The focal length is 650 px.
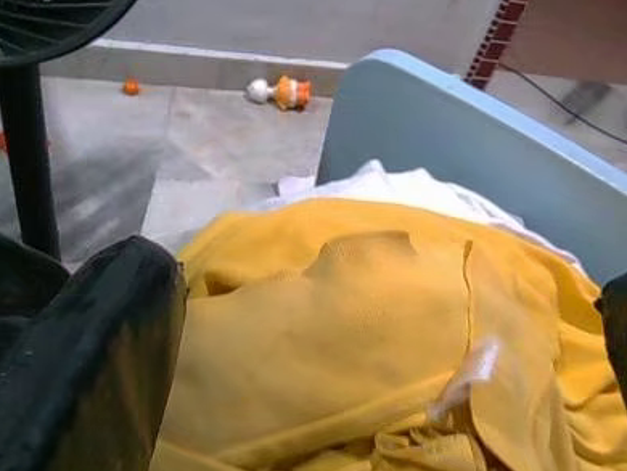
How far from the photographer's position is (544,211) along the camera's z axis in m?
0.451

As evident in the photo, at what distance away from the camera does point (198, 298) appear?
0.278m

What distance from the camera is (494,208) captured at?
431 millimetres

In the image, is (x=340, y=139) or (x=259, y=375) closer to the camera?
(x=259, y=375)

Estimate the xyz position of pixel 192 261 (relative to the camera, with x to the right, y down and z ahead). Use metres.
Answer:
(-0.055, 0.012, 0.301)

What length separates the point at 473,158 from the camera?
0.465 m

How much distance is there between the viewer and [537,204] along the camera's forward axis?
45.2cm

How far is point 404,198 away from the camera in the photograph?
38.9 cm

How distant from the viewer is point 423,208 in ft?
1.183

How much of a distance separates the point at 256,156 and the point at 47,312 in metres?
1.269

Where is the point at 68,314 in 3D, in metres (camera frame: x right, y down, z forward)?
(-0.027, 0.009, 0.074)

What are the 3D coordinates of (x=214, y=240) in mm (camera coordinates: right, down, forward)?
(-47, 3, 315)

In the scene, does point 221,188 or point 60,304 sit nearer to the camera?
point 60,304

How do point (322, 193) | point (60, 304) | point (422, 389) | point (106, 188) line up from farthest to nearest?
point (106, 188) > point (322, 193) > point (422, 389) > point (60, 304)

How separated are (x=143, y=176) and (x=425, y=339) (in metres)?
1.056

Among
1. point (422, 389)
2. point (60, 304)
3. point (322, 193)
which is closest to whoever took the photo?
point (60, 304)

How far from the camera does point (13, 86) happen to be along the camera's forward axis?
2.146 ft

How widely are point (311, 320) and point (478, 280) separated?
0.304 ft

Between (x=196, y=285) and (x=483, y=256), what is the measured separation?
0.474 ft

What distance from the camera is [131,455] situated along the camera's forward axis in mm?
79

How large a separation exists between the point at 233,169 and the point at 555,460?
1042 mm

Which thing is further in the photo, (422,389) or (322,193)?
(322,193)
